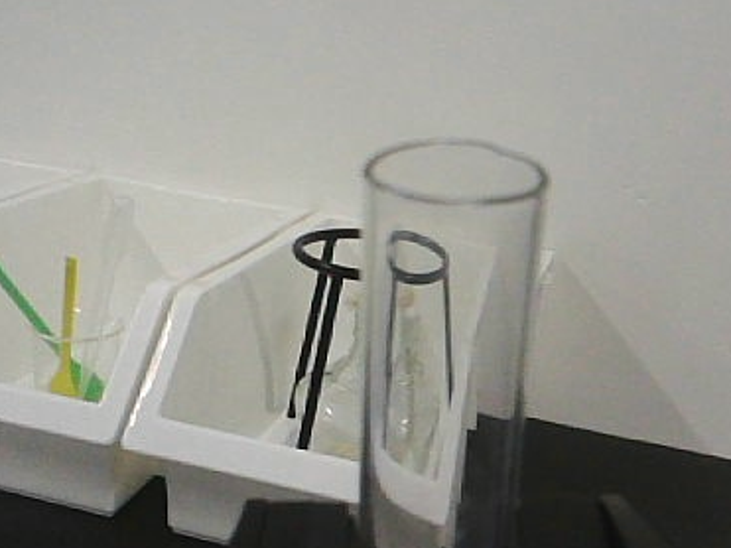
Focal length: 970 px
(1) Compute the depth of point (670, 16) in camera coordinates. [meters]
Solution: 0.537 m.
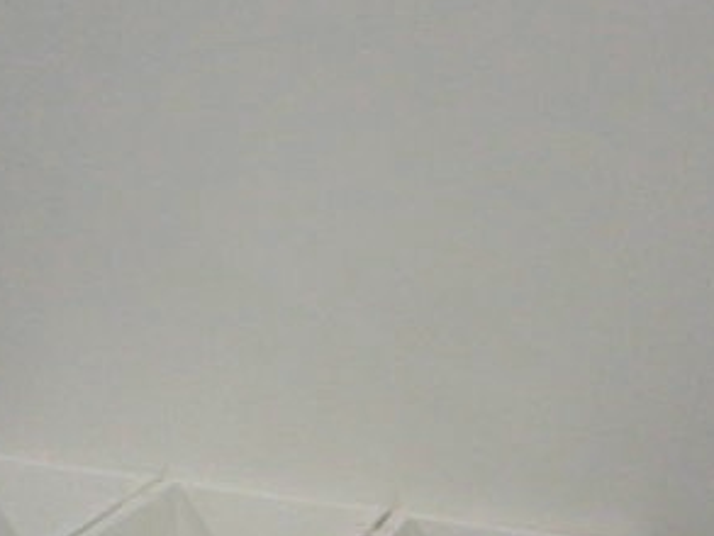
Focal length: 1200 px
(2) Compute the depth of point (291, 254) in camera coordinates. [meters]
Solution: 0.743 m.
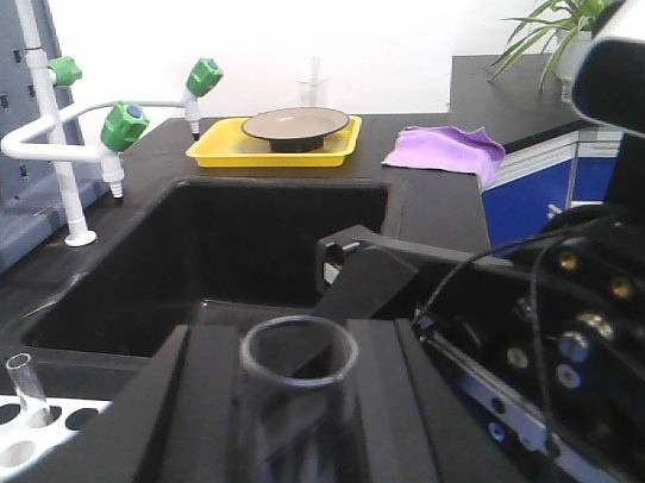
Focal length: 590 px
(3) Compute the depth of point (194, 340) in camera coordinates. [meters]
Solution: 0.114 m.
